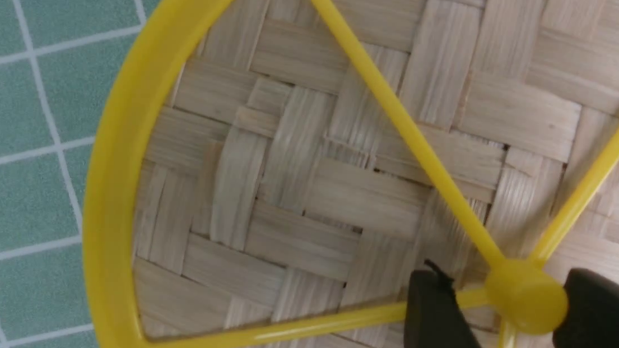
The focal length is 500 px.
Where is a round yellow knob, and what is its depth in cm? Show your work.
Position in the image: (527, 295)
Opposite edges: (491, 270), (560, 323)
Span in pixels = sqrt((560 - 491)^2 + (323 - 270)^2) = 87 px
Actual span: about 1.9 cm
Depth = focal length * actual span / span in pixels = 500 * 1.9 / 87 = 10.9 cm
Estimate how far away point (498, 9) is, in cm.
13.1
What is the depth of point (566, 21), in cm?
13.1
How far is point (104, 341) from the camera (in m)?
0.150
